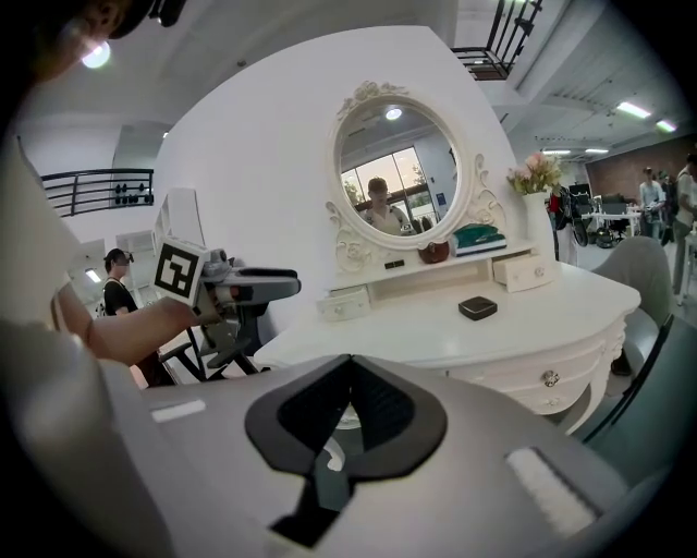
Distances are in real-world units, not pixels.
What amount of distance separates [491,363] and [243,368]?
88.1 centimetres

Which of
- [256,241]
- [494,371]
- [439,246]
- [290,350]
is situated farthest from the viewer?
[256,241]

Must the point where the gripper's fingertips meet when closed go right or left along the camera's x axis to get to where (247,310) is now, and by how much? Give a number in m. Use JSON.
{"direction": "left", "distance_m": 0.158}

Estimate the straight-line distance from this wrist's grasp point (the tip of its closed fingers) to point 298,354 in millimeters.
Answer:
318

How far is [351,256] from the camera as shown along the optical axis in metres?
0.651

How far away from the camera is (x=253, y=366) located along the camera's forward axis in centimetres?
65.3

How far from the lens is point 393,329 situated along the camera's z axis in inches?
14.44

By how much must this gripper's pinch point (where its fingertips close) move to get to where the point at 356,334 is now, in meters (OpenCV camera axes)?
(0.018, 0.094, 0.288)

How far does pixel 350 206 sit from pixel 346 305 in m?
0.383

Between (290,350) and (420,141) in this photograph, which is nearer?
(290,350)

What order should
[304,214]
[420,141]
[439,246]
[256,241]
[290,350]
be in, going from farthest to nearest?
[256,241] → [304,214] → [420,141] → [439,246] → [290,350]

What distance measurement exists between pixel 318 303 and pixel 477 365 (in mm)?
442

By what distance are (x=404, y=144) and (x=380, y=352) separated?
72.2cm

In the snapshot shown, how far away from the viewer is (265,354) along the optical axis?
398mm

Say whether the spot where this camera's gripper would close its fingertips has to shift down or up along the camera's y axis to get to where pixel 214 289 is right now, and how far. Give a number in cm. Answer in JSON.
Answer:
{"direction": "up", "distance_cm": 3.5}

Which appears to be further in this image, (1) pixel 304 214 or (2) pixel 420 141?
(1) pixel 304 214

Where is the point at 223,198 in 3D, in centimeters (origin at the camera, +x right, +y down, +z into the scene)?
(-88.3, -52.3, 90.2)

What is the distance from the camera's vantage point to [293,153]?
26.30 inches

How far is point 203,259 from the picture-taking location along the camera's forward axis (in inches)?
5.74

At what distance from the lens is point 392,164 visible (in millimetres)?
572

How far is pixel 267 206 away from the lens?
2.600ft

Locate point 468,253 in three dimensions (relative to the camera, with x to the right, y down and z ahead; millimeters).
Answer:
(355, -66, 440)

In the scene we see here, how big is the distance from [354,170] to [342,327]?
60.5 centimetres

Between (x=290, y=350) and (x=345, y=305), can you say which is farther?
(x=345, y=305)

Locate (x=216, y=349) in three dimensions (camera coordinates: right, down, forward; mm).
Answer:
(-192, 105, 182)

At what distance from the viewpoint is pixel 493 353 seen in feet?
0.644

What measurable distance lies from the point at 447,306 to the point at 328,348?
31.3 centimetres
